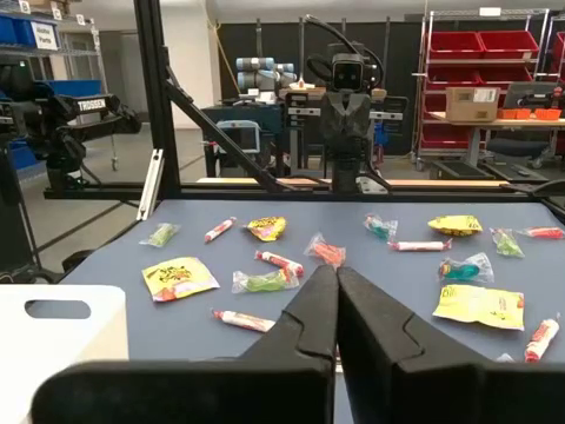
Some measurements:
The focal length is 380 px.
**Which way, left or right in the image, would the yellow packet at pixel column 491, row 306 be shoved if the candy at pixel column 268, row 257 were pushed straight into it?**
right

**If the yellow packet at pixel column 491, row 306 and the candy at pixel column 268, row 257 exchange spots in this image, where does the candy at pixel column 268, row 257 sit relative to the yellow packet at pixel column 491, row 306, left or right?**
right

